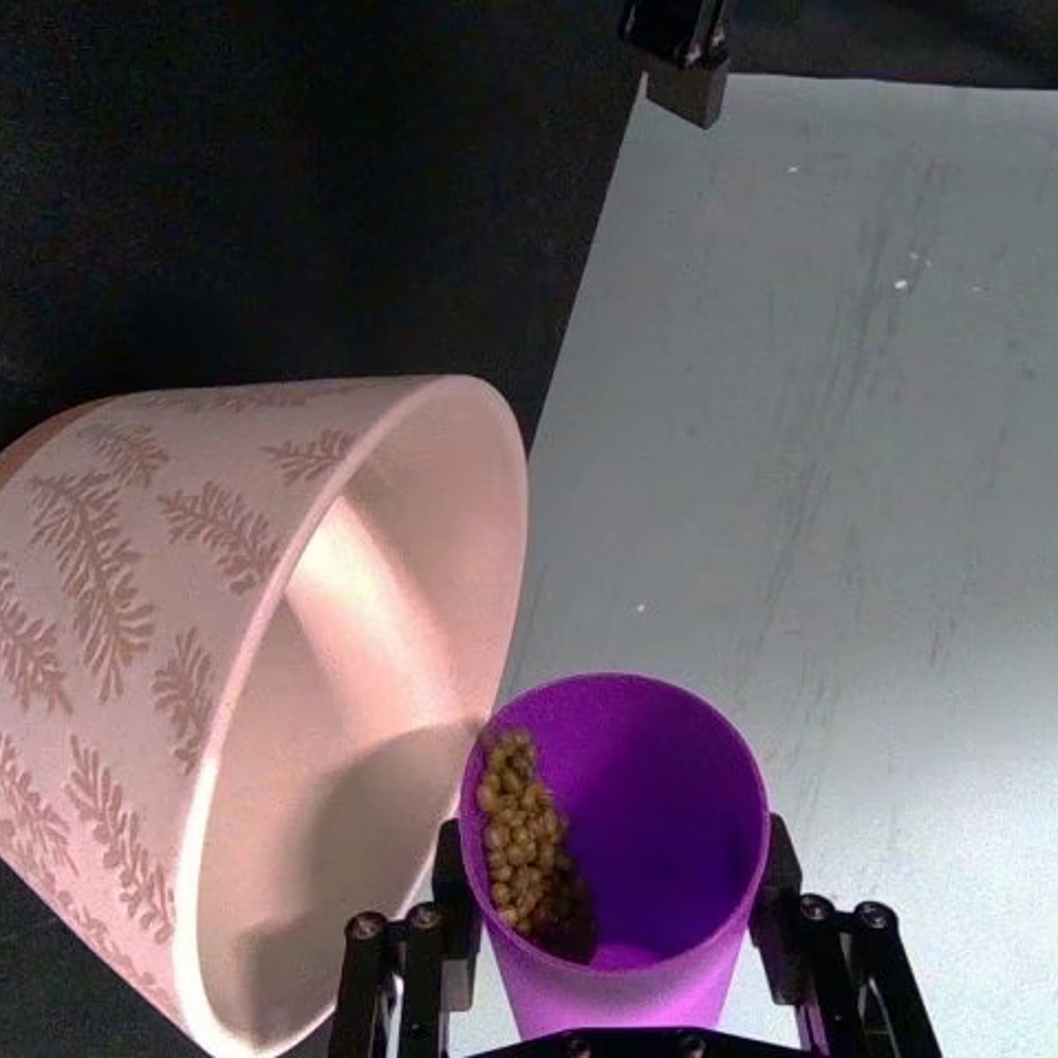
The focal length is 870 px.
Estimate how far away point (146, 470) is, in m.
0.14
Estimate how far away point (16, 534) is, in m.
0.14
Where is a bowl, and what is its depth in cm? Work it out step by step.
Position in the image: (71, 598)
Edge pixels: (41, 898), (423, 377)
Size in pixels = √((423 - 41)² + (898 - 377)²) = 646 px
Real size ≈ 10.7 cm
Distance from the camera = focal length · real size / size in pixels = 870 · 10.7 / 646 = 14.4 cm
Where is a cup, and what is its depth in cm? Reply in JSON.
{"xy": [653, 818], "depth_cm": 16.8}
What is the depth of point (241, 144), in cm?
19.9
